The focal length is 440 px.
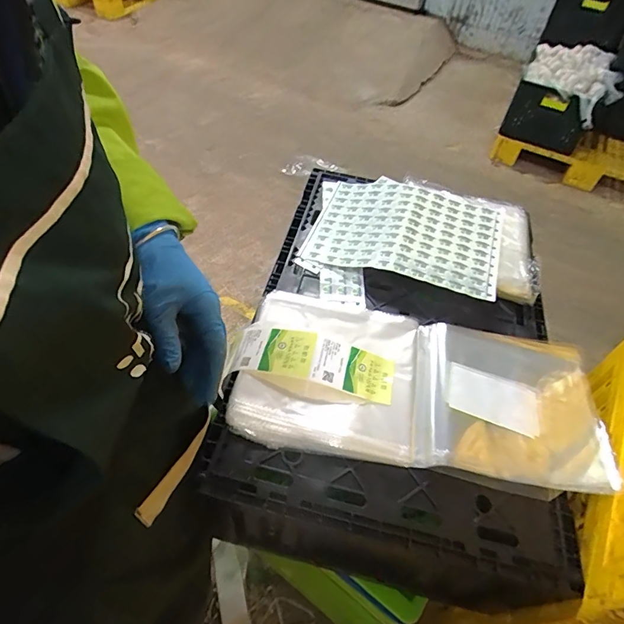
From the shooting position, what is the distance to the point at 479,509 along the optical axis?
1.480 ft

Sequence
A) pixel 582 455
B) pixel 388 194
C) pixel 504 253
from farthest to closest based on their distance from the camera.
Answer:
pixel 388 194 > pixel 504 253 > pixel 582 455

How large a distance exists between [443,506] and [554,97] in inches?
88.26

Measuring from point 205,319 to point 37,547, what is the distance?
200mm

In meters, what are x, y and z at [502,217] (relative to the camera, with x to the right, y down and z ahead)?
(0.309, -0.153, 0.706)

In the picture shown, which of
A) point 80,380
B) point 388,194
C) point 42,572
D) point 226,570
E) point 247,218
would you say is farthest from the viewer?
point 247,218

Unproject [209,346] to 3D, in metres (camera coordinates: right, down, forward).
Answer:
(-0.093, 0.032, 0.398)

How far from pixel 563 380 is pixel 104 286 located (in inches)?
20.71

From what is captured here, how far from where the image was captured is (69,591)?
12.37 inches

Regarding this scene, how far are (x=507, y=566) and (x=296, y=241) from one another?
480 mm

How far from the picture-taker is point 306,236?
0.677 metres

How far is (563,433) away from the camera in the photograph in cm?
49.5

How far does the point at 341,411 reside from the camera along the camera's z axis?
492 millimetres

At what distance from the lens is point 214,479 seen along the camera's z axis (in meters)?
0.445

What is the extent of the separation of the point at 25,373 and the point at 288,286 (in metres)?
0.410

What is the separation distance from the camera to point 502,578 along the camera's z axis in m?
0.419

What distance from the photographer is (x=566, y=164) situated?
7.023ft

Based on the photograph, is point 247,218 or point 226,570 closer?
point 226,570

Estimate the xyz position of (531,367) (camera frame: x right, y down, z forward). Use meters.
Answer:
(0.271, 0.069, 0.539)

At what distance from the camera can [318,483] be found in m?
0.454

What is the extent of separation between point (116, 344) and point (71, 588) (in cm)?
18.9

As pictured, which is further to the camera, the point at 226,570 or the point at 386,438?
the point at 226,570

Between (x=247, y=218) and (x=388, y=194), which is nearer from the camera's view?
(x=388, y=194)
